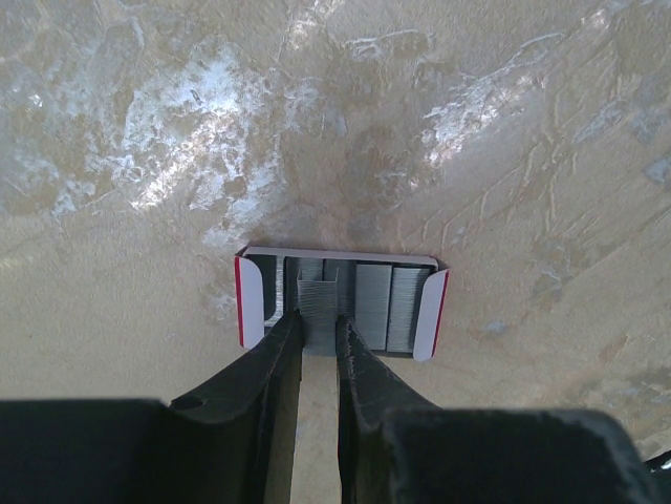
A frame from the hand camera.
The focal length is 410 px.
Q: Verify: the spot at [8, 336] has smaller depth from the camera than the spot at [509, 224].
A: No
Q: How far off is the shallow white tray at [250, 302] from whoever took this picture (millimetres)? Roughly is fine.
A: 144
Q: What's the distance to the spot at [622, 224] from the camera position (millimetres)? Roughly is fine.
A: 139
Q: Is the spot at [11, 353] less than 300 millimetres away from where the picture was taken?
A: Yes
